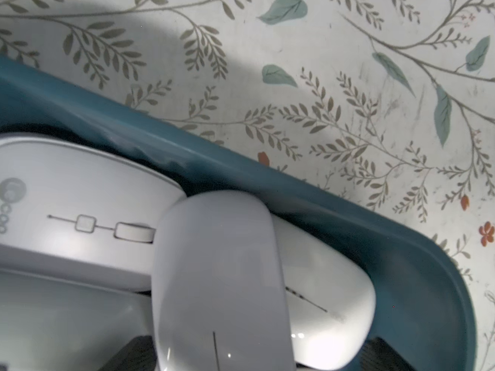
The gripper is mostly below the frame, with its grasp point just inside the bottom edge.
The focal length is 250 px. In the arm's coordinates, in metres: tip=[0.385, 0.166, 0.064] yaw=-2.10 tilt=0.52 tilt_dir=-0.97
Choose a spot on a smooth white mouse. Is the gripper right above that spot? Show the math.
Smooth white mouse: pixel (223, 290)
Going straight down, the gripper lands at: (262, 350)
Gap right in the image ≈ -0.013 m
Gap up in the image ≈ 0.021 m
Image right, in the arm's axes = (cos(yaw), sin(yaw)) = (cos(-2.10), sin(-2.10)) = (-0.505, -0.863)
Image up, in the arm's axes = (-sin(yaw), cos(yaw)) = (0.863, -0.505)
Move = gap right · image right + gap up · image up = -0.013 · (-0.505, -0.863) + 0.021 · (0.863, -0.505) = (0.025, 0.001) m
Goal = tip + move = (0.385, 0.166) + (0.025, 0.001) = (0.410, 0.167) m
Distance to move = √(0.025² + 0.001²) = 0.025 m
Lined up (within 0.02 m)? 0.025 ≥ 0.02, so no
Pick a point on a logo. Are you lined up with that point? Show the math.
Logo: pixel (12, 190)
Going straight down, the gripper lands at: (262, 350)
Gap right in the image ≈ -0.093 m
Gap up in the image ≈ 0.057 m
Image right, in the arm's axes = (cos(yaw), sin(yaw)) = (cos(-2.10), sin(-2.10)) = (-0.505, -0.863)
Image up, in the arm's axes = (-sin(yaw), cos(yaw)) = (0.863, -0.505)
Move = gap right · image right + gap up · image up = -0.093 · (-0.505, -0.863) + 0.057 · (0.863, -0.505) = (0.096, 0.051) m
Goal = tip + move = (0.385, 0.166) + (0.096, 0.051) = (0.481, 0.217) m
Distance to move = √(0.096² + 0.051²) = 0.109 m
Lined up (within 0.02 m)? 0.109 ≥ 0.02, so no
